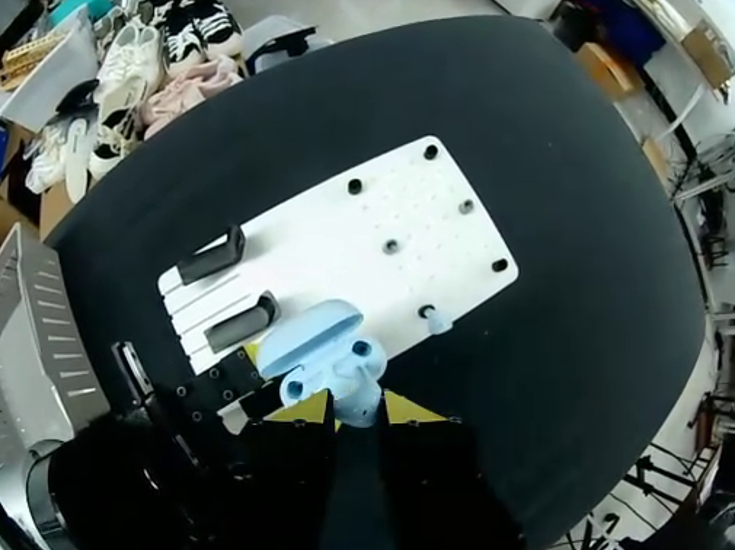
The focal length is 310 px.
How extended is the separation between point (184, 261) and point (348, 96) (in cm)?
22.9

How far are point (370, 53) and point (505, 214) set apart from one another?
24.4 centimetres

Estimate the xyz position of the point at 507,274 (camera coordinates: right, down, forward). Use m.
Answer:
(0.128, -0.001, 0.261)

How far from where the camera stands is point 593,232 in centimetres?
28.6

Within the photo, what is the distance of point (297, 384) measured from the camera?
0.379 ft

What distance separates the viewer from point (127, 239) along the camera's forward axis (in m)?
0.248

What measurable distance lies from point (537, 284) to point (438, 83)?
245 mm

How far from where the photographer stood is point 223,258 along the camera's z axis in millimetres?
225

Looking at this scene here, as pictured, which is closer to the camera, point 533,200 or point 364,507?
point 364,507

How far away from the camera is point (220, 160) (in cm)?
26.5

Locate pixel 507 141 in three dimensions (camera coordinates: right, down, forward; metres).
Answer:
(0.155, -0.146, 0.291)

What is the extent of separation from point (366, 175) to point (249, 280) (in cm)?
13.6

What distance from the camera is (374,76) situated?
0.956ft

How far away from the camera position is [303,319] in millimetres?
116

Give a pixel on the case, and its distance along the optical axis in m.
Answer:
[320, 349], 0.115 m

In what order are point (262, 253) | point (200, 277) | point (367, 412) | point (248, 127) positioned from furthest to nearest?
point (248, 127) → point (262, 253) → point (200, 277) → point (367, 412)

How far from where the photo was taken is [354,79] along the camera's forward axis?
0.289m

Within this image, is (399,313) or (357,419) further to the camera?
(399,313)
